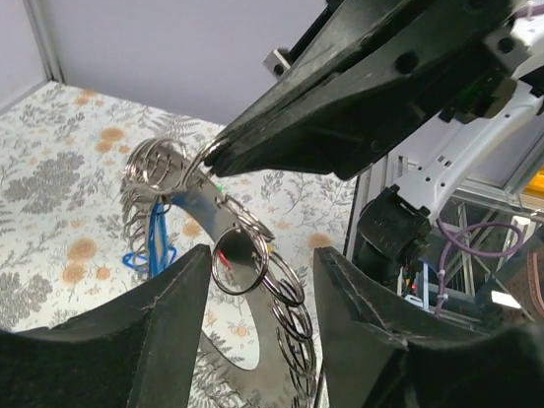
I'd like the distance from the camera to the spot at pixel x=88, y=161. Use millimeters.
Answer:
682 mm
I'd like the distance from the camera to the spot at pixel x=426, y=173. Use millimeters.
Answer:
473 mm
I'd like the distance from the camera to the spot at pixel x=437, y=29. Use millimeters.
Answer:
140 mm
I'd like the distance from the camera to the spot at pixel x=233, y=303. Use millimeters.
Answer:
520 mm
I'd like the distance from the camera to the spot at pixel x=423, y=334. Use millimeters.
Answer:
67 mm
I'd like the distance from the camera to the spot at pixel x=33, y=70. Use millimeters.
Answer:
835 mm
